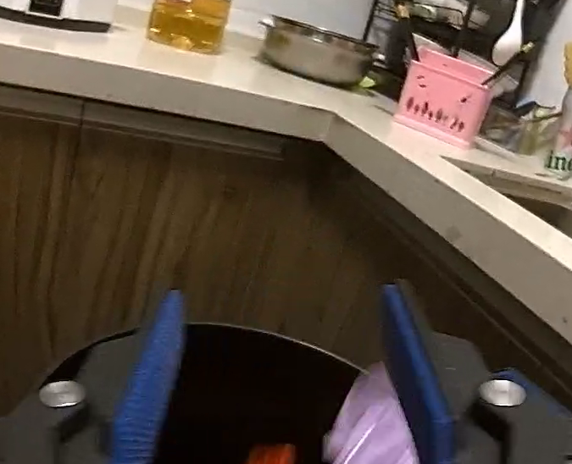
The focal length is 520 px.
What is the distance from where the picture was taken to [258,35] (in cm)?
120.1

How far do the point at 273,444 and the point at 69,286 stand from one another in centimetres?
49.9

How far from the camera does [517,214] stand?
480 mm

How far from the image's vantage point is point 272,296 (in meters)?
0.837

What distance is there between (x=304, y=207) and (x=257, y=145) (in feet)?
0.406

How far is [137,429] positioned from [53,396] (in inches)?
0.60

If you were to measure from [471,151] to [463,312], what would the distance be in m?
0.394

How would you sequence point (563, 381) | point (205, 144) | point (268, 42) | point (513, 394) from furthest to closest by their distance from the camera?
point (268, 42)
point (205, 144)
point (563, 381)
point (513, 394)

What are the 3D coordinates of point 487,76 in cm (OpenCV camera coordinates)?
(32.7, -24.4, 76.1)

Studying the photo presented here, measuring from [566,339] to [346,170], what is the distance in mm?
420

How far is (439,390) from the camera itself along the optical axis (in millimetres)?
86

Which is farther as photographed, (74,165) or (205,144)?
(205,144)

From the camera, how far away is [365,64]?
3.503 ft

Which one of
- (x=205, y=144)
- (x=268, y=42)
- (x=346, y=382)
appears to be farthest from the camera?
(x=268, y=42)

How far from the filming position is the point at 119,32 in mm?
881

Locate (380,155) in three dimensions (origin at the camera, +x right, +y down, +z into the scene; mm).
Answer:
(112, -89, 595)

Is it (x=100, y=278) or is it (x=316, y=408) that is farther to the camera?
(x=100, y=278)

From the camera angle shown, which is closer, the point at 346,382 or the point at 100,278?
the point at 346,382

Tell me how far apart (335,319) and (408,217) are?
19.5 centimetres

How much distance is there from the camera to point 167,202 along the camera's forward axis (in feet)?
2.371

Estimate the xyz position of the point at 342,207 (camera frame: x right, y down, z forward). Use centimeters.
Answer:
(7.9, -3.4, 71.5)

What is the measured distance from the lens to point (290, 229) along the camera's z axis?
2.623 feet

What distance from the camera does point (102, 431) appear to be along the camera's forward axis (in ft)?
0.250
